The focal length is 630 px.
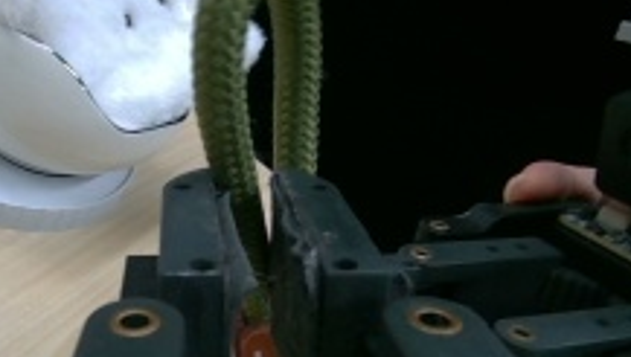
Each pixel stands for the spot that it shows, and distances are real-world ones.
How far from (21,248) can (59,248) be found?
0.020m

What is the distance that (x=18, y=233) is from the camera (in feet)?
0.917

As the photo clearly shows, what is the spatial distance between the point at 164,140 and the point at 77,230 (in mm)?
65

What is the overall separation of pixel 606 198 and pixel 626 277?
0.101 feet

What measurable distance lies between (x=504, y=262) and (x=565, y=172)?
50 millimetres

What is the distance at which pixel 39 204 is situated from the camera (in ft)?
0.927

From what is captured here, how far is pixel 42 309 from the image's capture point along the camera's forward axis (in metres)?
0.257

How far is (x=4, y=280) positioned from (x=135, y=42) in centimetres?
12.4

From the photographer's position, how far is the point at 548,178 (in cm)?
20.3

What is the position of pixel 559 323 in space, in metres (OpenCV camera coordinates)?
(0.050, 0.030, 0.143)

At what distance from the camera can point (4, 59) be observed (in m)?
0.240

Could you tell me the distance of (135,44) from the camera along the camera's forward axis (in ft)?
0.944

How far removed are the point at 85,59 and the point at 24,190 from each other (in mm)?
76

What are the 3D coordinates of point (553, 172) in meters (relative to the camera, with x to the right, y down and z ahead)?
(0.069, -0.002, 0.205)

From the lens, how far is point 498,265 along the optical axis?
171 mm

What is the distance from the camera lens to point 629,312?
0.155 meters

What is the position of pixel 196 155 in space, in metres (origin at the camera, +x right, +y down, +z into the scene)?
(-0.084, -0.016, 0.433)

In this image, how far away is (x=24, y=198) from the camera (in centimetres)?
28.0
